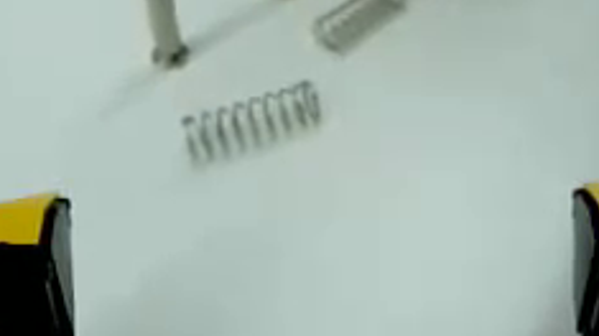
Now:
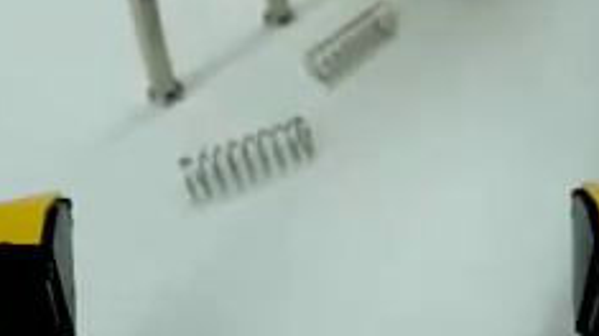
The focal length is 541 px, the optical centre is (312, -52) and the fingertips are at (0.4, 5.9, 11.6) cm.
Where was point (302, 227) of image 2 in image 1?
[303, 201]
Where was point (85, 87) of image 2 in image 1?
[86, 53]
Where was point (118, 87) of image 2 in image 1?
[121, 50]
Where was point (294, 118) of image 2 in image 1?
[301, 82]
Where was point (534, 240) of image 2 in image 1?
[533, 233]
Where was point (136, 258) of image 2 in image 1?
[135, 222]
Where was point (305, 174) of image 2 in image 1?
[310, 141]
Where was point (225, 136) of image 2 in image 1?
[230, 98]
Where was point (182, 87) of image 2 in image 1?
[187, 50]
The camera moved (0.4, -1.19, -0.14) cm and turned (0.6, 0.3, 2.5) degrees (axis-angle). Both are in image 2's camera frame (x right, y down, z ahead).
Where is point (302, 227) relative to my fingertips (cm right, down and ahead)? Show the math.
Same point in image 1: (303, 201)
Lens distortion: too large to triangulate
Depth ≈ 17.0 cm
Right of the camera ≈ -0.4 cm
Down from the camera ≈ 9.7 cm
Offset = (right, down, depth) − fingertips = (-0.4, 9.7, 17.0) − (0.4, 5.9, 11.6) = (-0.8, 3.8, 5.4) cm
Is that point where the fingertips would close? no
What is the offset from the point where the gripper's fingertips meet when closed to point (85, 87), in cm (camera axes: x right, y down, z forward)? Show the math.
Same point in image 1: (86, 53)
Lens distortion: too large to triangulate
Depth ≈ 23.7 cm
Right of the camera ≈ -10.9 cm
Down from the camera ≈ 6.7 cm
Offset = (right, down, depth) − fingertips = (-10.9, 6.7, 23.7) − (0.4, 5.9, 11.6) = (-11.3, 0.8, 12.1) cm
Is that point where the fingertips would close? no
